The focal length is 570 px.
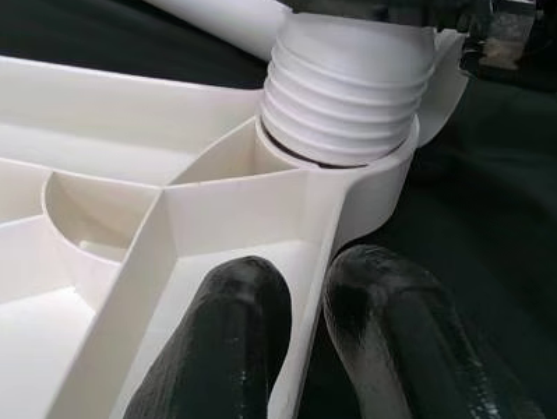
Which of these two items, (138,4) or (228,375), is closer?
(228,375)

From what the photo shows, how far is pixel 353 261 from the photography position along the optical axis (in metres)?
0.091

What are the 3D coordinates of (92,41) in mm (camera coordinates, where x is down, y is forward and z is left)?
(-82, 277, 91)

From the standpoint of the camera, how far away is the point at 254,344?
0.233 ft

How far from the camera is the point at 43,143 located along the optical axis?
0.222 meters

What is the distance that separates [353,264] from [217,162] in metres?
0.117

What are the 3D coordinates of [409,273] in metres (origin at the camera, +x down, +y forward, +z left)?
(0.009, 0.082, -0.019)

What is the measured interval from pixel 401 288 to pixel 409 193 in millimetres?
160

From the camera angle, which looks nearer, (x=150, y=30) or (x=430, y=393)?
(x=430, y=393)

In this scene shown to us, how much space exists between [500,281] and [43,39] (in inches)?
9.18

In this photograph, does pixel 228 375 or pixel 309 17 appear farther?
pixel 309 17

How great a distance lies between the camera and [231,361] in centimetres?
6.6

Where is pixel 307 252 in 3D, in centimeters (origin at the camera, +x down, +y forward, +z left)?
(1.5, 19.0, -1.0)

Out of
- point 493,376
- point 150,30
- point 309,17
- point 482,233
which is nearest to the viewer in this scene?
point 493,376

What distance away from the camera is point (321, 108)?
0.175 metres

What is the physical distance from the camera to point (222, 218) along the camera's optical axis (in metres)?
0.189

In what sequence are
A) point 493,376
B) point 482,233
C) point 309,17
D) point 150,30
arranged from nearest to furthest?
1. point 493,376
2. point 309,17
3. point 482,233
4. point 150,30

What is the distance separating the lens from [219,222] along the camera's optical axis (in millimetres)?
189

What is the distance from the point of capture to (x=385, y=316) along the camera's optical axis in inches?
3.03

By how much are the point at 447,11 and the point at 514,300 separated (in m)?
0.104

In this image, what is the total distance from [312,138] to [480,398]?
128 mm

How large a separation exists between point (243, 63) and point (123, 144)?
8.1 centimetres

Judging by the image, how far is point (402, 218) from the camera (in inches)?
8.81
